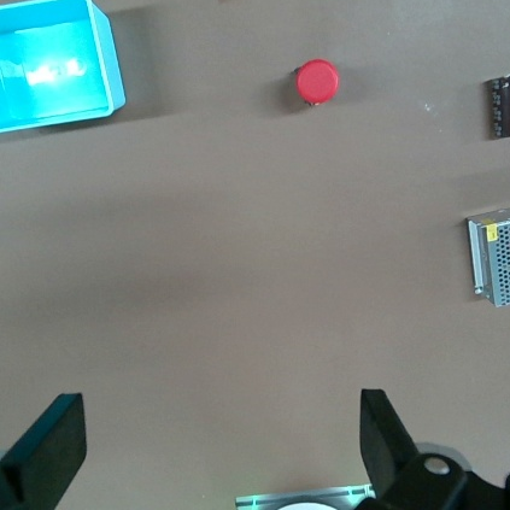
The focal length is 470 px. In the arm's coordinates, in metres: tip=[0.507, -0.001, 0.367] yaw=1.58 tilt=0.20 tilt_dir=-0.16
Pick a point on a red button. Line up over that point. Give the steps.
Red button: pixel (316, 76)
Where the gripper would land: (256, 186)
Error right in the picture ≈ 0.058 m
Error up in the picture ≈ 0.116 m
Picture right, in the arm's axes = (cos(yaw), sin(yaw)) = (cos(1.58), sin(1.58)) = (-0.009, 1.000)
Picture up, in the arm's axes = (-sin(yaw), cos(yaw)) = (-1.000, -0.009)
Move = error right * picture right + error up * picture up = 0.058 * (-0.009, 1.000) + 0.116 * (-1.000, -0.009) = (-0.117, 0.057) m
Target = tip + move = (0.507, -0.001) + (-0.117, 0.057) = (0.390, 0.056) m
Distance to move = sqrt((-0.117)^2 + 0.057^2) = 0.130 m
Lined up already (within 0.02 m)? 0.130 >= 0.02, so no
